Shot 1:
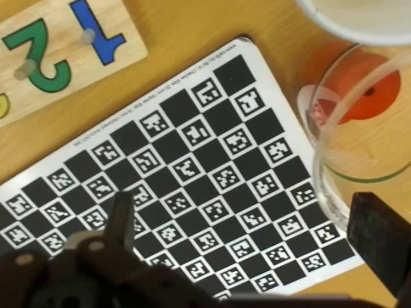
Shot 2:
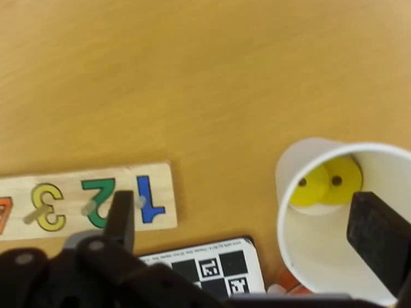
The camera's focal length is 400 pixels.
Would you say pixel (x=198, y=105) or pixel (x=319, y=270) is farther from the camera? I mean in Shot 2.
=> pixel (x=198, y=105)
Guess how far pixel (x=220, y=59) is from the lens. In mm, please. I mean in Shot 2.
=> 304
